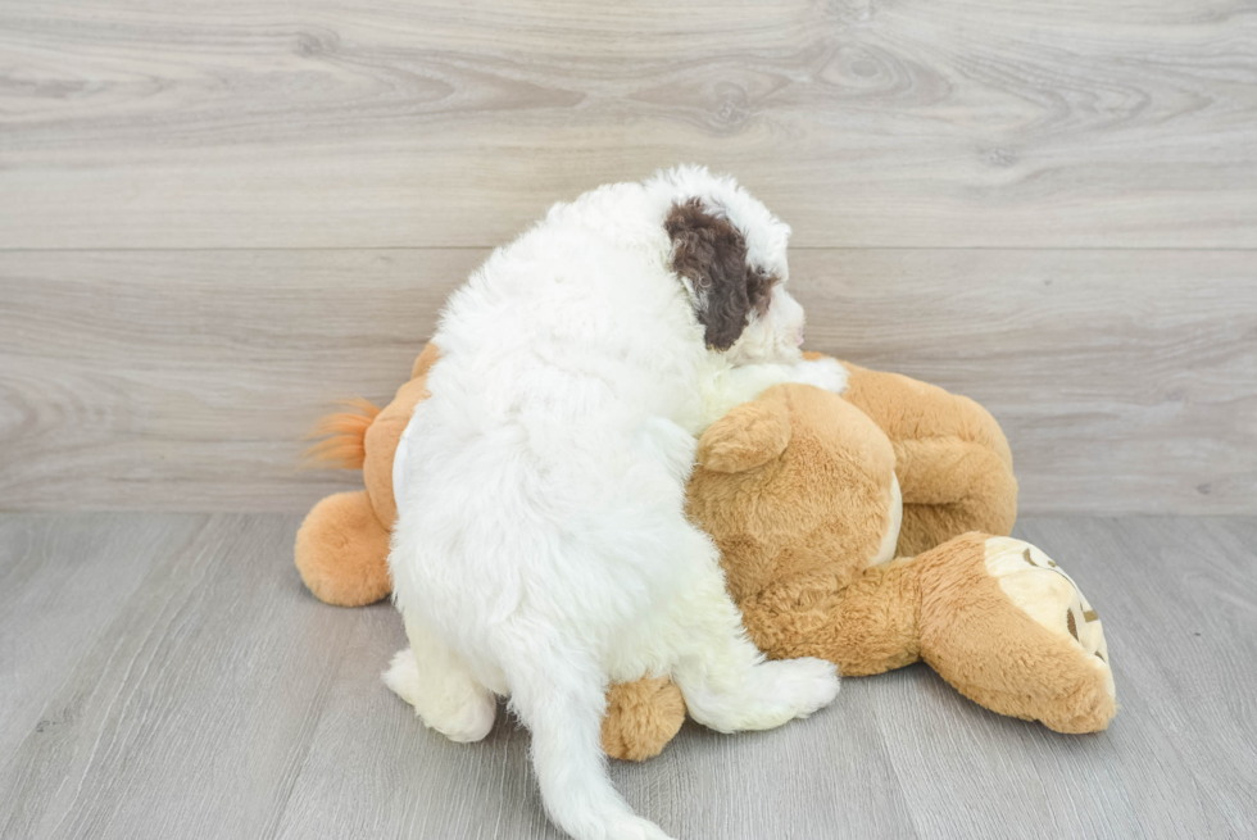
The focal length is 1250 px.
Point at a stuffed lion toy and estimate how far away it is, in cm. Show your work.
Pixel: (808, 550)
Edge pixels: (314, 454), (1078, 589)
Size in the image = √((1078 - 314)² + (589 - 454)²) = 776 px
Actual size ≈ 42.0 cm
Depth = focal length × actual size / size in the image = 1250 × 42.0 / 776 = 67.7 cm
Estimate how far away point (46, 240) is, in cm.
82.7
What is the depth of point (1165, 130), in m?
0.78
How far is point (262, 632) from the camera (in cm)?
76.4
